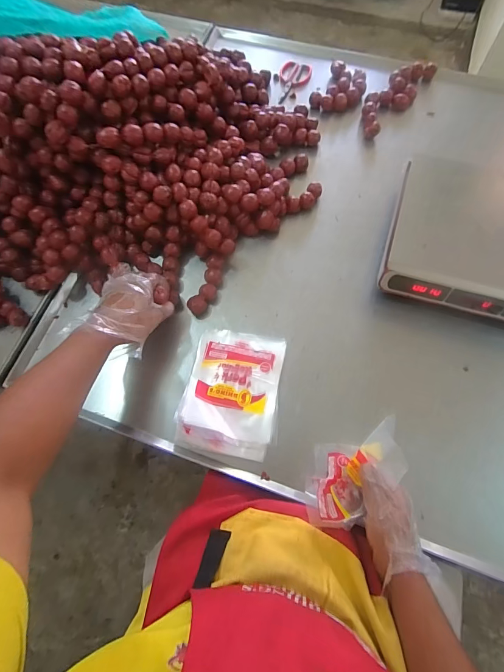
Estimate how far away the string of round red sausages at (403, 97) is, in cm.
90.3
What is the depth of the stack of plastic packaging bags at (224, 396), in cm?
65.7
